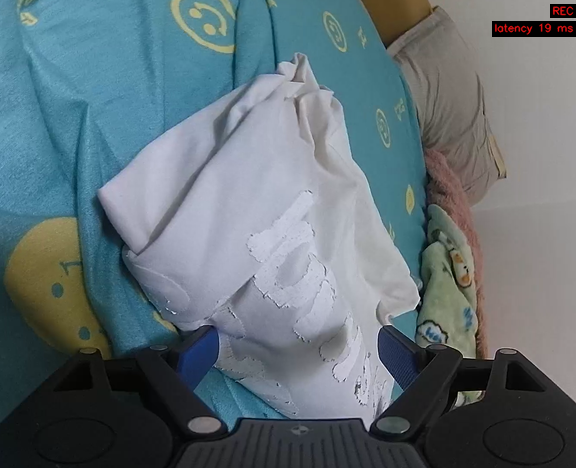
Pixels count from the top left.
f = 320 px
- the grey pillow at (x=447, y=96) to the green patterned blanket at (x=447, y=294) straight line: 56.1 cm
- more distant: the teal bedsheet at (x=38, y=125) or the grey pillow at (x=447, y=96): the grey pillow
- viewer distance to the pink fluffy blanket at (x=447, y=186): 84.0 cm
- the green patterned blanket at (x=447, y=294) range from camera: 63.9 cm
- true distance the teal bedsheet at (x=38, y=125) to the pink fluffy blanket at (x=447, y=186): 93.3 cm
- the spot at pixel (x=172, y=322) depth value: 13.1 cm
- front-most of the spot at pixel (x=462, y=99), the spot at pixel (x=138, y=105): the spot at pixel (x=138, y=105)
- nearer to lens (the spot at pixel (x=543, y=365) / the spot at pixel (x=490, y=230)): the spot at pixel (x=543, y=365)
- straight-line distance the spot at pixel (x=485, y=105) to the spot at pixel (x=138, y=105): 117.1 cm
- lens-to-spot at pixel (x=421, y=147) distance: 82.9 cm
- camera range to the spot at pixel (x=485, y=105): 93.1 cm
